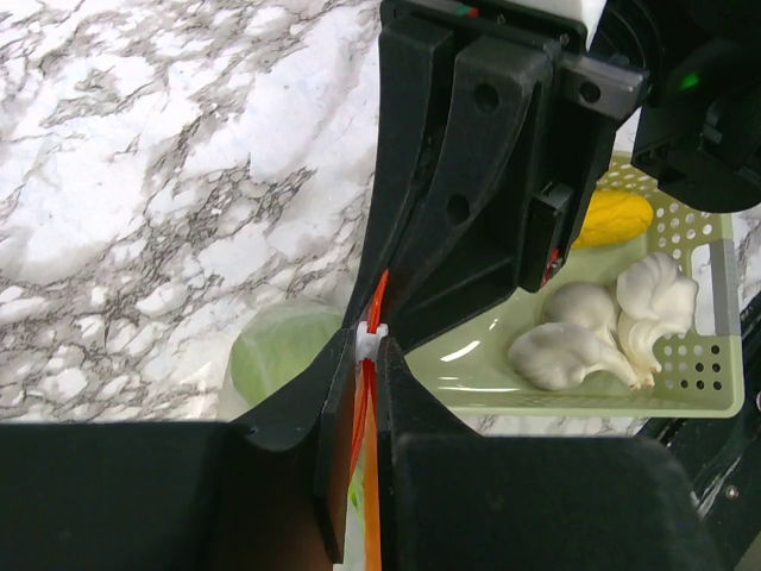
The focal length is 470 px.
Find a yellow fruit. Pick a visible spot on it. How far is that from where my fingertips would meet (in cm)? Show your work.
Where the fingertips would meet: at (363, 349), depth ≈ 14.9 cm
Yellow fruit: at (620, 214), depth ≈ 40.6 cm
Ahead = object depth - fingertip depth = 40.6 - 14.9 = 25.7 cm
Right of the fingertips ≈ 21.4 cm
Down from the fingertips ≈ -8.6 cm
Total distance = √(ahead² + right² + down²) = √(25.7² + 21.4² + (-8.6)²) = 34.5 cm
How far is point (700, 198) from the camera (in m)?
0.206
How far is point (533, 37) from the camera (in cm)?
11.6
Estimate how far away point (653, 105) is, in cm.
20.4
